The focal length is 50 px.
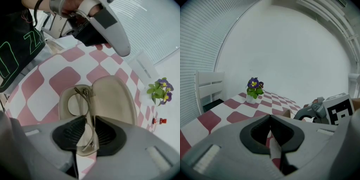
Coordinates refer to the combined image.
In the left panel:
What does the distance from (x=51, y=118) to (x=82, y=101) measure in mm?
97

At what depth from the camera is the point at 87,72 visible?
0.170 meters

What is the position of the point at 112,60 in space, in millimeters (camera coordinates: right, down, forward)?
(108, -142, 221)

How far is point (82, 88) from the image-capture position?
0.496 feet

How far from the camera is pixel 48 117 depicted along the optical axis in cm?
10.8

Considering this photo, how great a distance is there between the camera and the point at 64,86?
140mm

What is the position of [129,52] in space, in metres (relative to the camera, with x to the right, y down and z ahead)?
(0.064, -0.062, 0.064)

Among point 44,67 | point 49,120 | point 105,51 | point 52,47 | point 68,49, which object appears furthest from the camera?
point 52,47

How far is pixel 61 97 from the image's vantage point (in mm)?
128

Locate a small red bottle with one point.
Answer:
(158,121)

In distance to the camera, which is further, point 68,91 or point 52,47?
point 52,47

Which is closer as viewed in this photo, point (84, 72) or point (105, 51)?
point (84, 72)

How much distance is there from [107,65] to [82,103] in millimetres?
179

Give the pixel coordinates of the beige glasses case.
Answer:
[115, 100]

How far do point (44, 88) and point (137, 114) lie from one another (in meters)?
0.357

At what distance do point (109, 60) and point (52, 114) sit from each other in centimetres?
28.4

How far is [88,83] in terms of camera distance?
16.0 cm

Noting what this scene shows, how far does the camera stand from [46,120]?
0.105 metres

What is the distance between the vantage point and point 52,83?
133 mm
